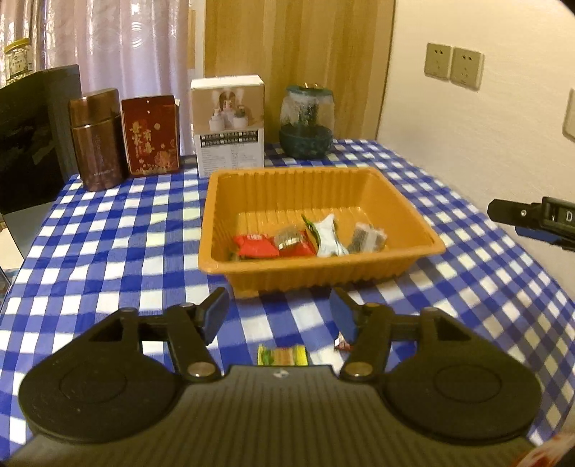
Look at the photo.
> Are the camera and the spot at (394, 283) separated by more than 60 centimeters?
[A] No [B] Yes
A
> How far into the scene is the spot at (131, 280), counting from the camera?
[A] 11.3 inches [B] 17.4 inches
A
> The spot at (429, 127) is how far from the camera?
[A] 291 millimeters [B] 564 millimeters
B
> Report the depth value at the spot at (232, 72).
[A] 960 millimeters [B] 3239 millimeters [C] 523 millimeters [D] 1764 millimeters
C
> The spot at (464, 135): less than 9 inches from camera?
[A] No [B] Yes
A
